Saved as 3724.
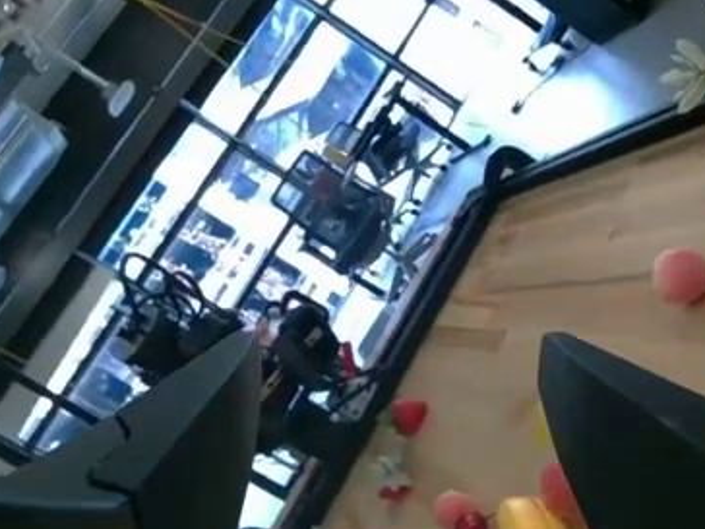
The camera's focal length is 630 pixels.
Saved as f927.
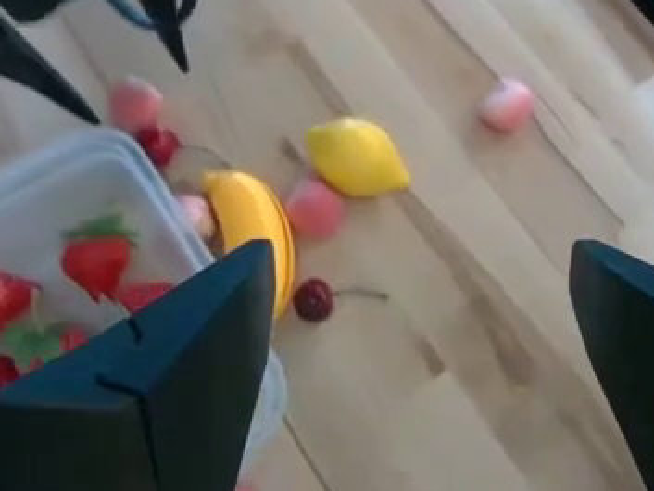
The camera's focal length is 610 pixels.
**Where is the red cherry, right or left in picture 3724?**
Right

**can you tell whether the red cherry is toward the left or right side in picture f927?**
Left

